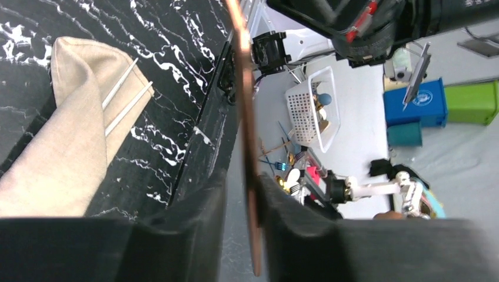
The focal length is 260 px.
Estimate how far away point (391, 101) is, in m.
2.413
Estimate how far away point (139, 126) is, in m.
0.392
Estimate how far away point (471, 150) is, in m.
2.226
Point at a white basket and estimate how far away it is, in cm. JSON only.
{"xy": [319, 83], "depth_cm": 99.4}
